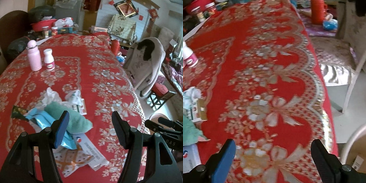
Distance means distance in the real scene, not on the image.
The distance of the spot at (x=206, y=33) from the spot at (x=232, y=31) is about 240 mm.
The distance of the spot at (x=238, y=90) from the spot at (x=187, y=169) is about 212 mm.
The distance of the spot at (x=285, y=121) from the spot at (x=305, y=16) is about 1475 mm.
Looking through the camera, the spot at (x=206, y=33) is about 683 mm away.
